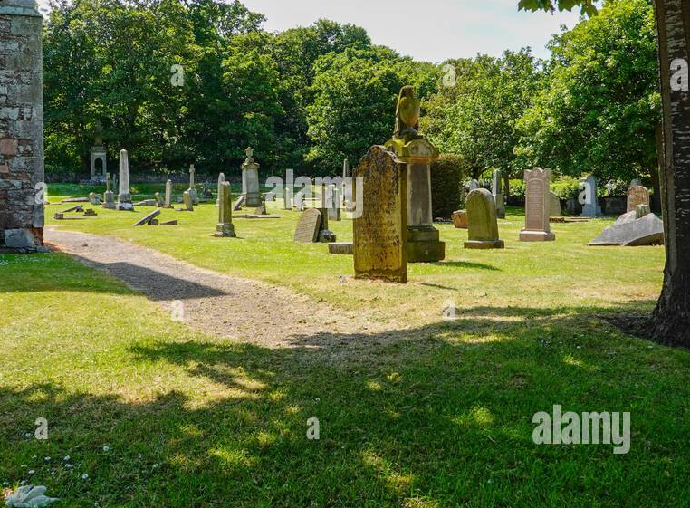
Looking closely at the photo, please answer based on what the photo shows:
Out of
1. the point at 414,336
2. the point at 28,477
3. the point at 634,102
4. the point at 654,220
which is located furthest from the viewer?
the point at 634,102

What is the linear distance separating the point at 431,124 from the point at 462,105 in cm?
493

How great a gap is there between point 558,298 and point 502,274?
7.71ft

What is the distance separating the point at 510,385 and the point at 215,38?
64907mm

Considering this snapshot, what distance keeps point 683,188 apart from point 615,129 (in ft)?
79.7

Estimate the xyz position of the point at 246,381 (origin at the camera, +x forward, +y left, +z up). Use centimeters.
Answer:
(495, 81, -104)

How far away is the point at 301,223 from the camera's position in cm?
1647

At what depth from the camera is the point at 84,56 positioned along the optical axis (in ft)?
170

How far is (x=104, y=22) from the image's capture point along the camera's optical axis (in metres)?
51.7

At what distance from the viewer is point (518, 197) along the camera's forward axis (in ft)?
131

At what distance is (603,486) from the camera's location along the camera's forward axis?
3.18 meters

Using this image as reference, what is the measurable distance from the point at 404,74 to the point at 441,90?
4756 millimetres

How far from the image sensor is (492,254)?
13966 millimetres

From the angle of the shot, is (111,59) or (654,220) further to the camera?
(111,59)

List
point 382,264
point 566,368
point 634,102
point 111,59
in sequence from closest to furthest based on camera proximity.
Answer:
point 566,368
point 382,264
point 634,102
point 111,59

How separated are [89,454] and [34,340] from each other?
300 cm

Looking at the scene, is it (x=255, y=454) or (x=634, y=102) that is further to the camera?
(x=634, y=102)

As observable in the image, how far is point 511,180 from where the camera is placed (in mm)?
40375

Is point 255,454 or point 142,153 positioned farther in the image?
point 142,153

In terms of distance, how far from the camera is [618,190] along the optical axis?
34.5 metres

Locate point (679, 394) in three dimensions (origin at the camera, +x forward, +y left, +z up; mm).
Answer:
(4504, -2395, -1004)

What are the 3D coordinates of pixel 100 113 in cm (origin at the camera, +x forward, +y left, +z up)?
(5065, 2116, 1212)

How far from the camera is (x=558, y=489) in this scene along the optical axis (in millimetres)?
3170
